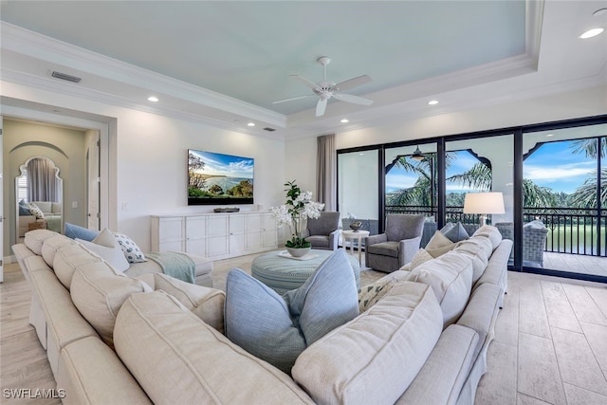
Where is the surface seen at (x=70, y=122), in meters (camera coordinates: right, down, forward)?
(-3.41, -1.17, 4.29)

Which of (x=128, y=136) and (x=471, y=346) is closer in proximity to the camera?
(x=471, y=346)

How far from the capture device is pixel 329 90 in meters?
3.57

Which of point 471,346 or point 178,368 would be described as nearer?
point 178,368

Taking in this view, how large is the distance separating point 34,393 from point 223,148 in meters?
4.67

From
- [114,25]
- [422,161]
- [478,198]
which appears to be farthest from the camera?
[422,161]

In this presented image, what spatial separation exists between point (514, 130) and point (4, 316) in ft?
21.5

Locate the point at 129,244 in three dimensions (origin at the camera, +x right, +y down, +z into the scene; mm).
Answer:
(-1668, 400, 2805)

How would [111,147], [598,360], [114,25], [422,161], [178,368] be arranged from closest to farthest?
1. [178,368]
2. [598,360]
3. [114,25]
4. [111,147]
5. [422,161]

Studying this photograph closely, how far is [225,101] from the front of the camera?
4.99 meters

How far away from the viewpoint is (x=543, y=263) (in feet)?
14.3

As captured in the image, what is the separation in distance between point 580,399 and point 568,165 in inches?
147

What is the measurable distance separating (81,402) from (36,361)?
6.84ft

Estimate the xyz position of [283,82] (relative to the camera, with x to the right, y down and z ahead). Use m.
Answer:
(-0.30, -1.77, 4.30)

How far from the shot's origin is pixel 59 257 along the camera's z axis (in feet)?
4.94

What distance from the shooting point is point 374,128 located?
229 inches

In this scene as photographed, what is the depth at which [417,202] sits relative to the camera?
5410mm

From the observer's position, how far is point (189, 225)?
4.89 m

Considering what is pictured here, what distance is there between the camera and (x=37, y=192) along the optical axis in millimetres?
5605

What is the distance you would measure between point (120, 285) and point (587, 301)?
439cm

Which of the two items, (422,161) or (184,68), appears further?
(422,161)

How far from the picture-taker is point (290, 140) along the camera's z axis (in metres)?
7.02

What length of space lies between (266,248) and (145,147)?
3001 millimetres
